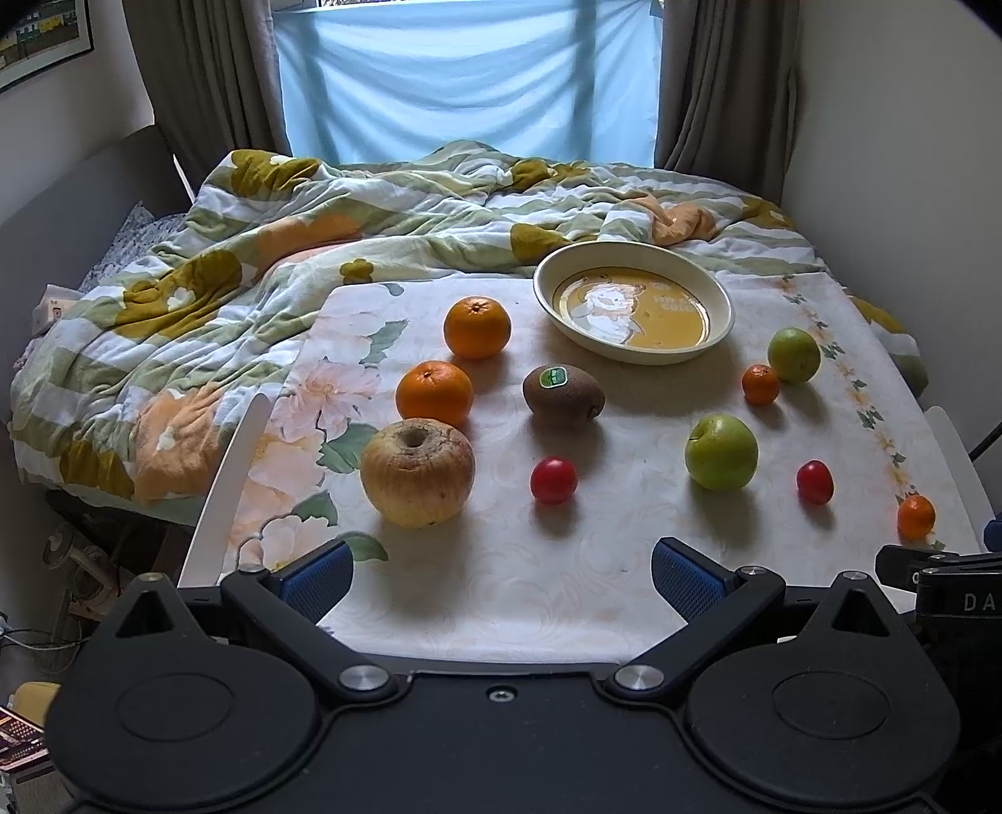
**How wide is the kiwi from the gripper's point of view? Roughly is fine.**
6 cm

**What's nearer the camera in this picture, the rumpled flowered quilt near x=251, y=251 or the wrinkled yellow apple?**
the wrinkled yellow apple

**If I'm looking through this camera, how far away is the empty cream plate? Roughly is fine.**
46 cm

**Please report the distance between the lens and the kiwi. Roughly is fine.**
33 cm

